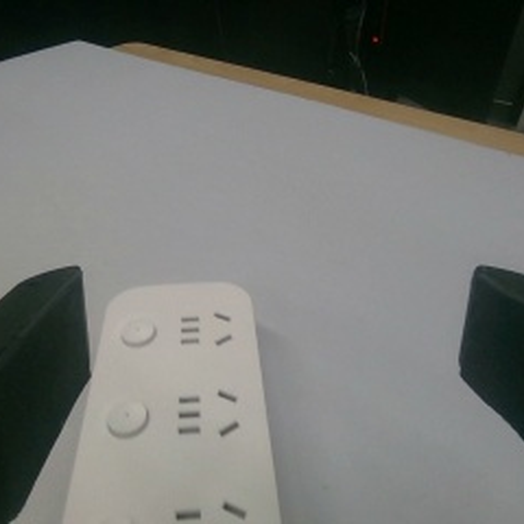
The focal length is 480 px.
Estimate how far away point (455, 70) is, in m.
1.717
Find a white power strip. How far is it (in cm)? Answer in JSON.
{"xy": [173, 461], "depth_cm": 15.6}
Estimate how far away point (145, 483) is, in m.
0.151
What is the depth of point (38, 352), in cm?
7.5
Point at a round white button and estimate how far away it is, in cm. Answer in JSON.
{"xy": [127, 420], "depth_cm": 16.7}
